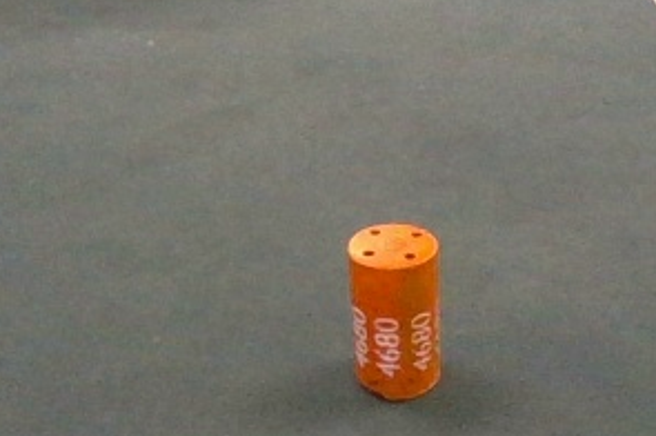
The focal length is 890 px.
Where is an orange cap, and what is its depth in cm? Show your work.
Location: (396, 312)
Opposite edges: (392, 223), (398, 401)
Apparent span = sqrt((398 - 392)^2 + (401 - 223)^2) = 178 px
Real span: about 8.9 cm
Distance from the camera = focal length * real span / apparent span = 890 * 8.9 / 178 = 44.5 cm
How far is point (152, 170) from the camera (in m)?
0.720
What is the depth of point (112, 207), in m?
0.658
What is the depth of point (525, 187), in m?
0.692
